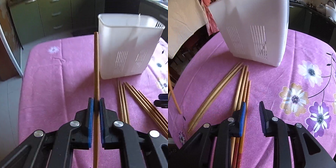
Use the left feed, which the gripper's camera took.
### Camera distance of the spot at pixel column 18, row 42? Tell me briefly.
Around 149 cm.

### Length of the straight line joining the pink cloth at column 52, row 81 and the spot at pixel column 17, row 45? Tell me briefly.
Roughly 150 cm.

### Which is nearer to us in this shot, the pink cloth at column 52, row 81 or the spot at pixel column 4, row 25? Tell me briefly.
The pink cloth at column 52, row 81, I think.

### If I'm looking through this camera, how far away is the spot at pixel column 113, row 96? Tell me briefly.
Looks like 27 cm.

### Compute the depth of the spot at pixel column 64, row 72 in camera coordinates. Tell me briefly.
Close to 33 cm.

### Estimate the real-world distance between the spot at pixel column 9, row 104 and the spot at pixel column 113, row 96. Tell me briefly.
They're about 121 cm apart.

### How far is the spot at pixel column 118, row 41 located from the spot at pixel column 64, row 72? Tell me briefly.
18 cm

